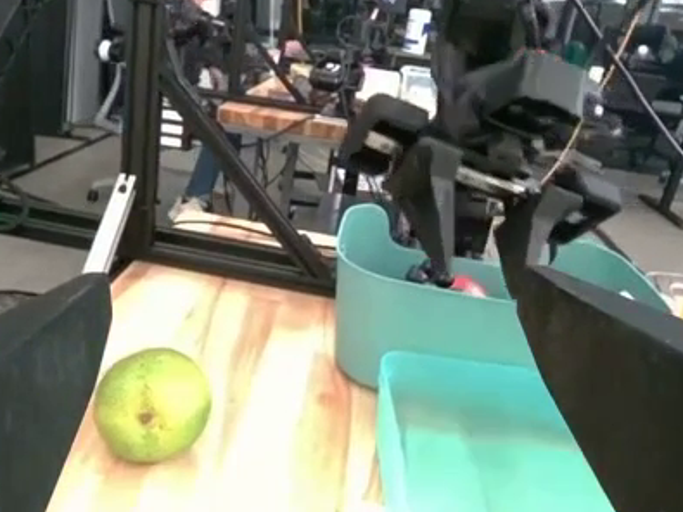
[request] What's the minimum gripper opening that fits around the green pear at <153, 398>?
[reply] 78 millimeters.
